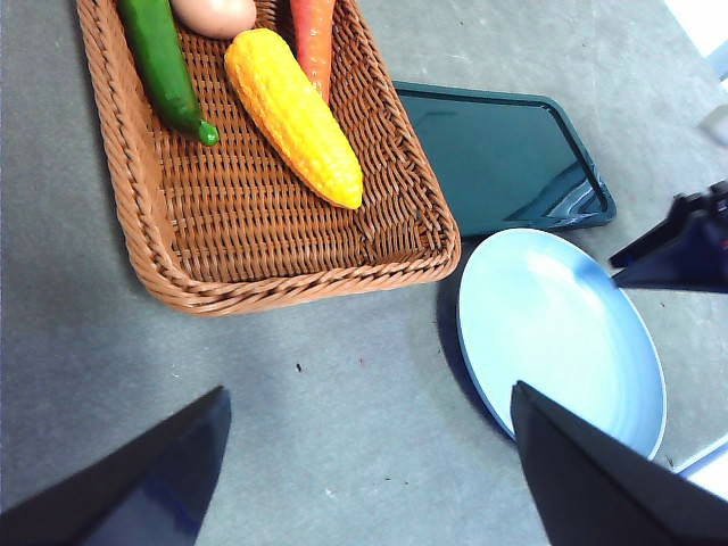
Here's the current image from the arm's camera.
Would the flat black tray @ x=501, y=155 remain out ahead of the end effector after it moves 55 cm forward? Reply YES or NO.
NO
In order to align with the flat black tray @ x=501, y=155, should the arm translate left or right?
right
